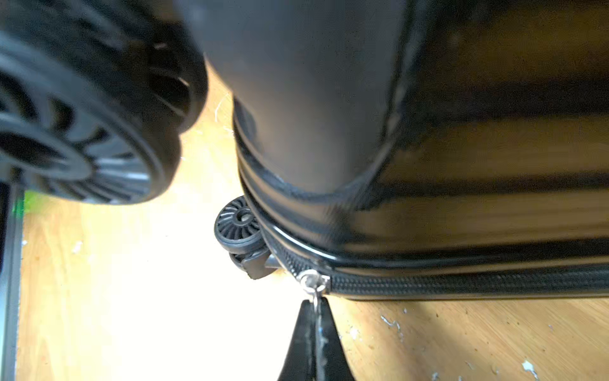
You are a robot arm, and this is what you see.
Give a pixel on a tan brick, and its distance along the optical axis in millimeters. I don't see a tan brick.
